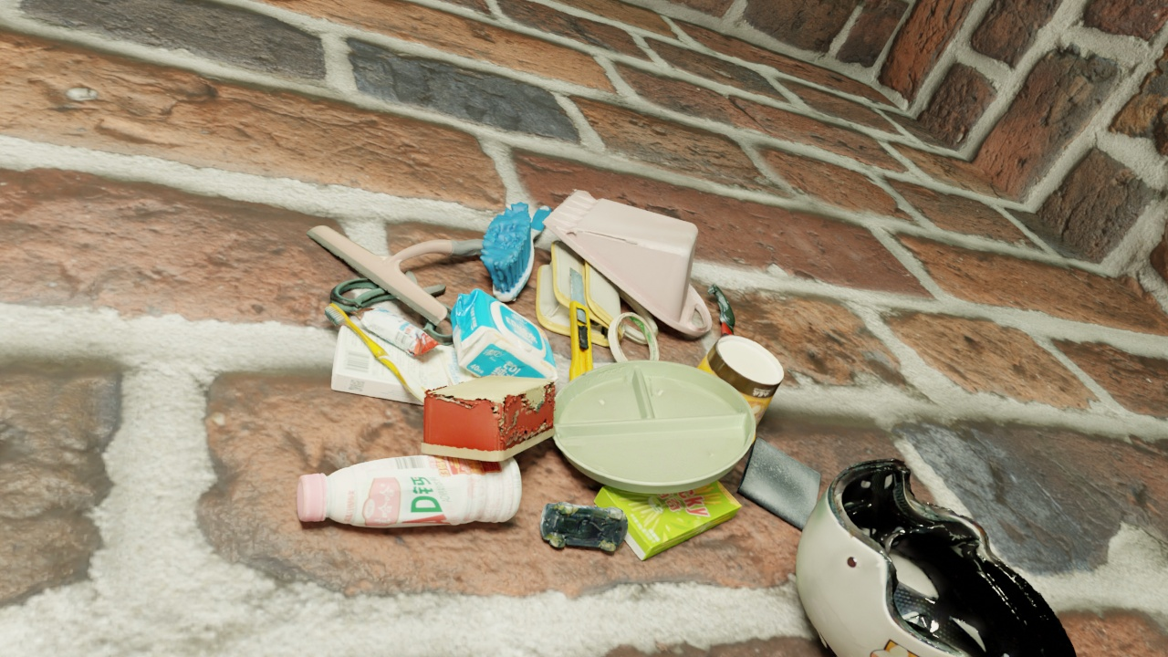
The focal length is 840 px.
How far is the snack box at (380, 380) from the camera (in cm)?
92.5
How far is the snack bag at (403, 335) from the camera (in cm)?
93.0
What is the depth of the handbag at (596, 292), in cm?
117.9
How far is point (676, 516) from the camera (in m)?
0.902
